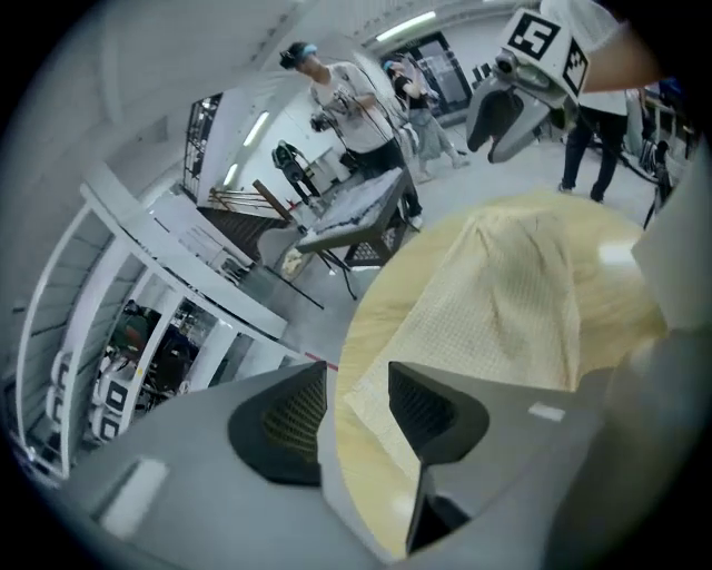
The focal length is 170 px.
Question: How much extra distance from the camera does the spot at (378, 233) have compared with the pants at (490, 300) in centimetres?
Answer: 47.9cm.

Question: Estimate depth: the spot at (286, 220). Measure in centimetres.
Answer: It's 402.9cm away.

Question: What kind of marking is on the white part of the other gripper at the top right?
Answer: It has black and white square markers, like printed codes.

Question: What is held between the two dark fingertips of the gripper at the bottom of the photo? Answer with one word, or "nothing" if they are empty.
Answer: Nothing

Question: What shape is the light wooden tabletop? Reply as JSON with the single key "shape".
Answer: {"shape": "round"}

